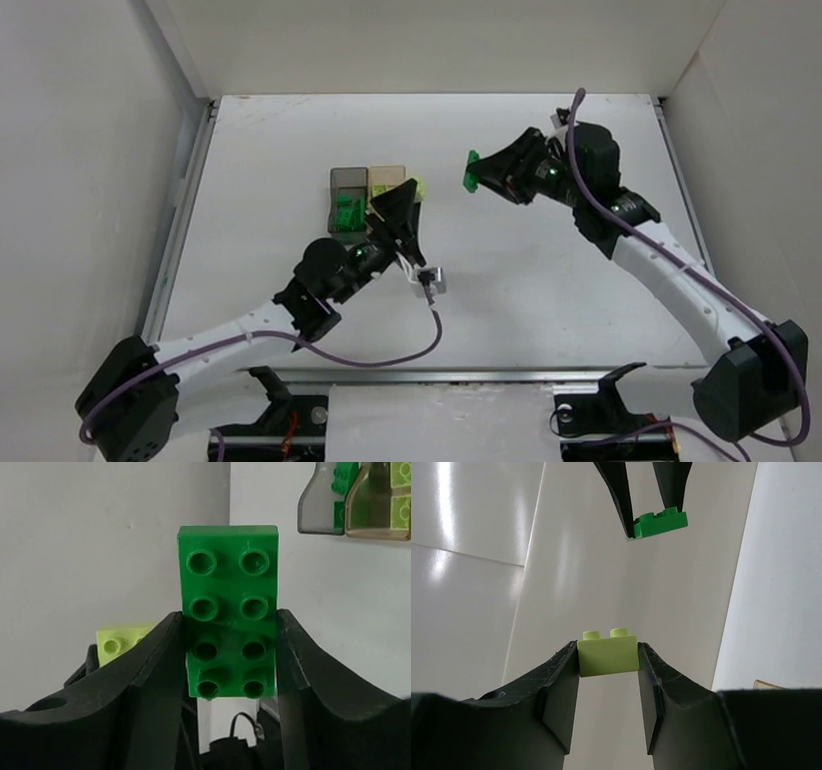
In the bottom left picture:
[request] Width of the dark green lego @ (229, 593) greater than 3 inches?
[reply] Nope.
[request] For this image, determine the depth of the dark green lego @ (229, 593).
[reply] Roughly 5.4 inches.
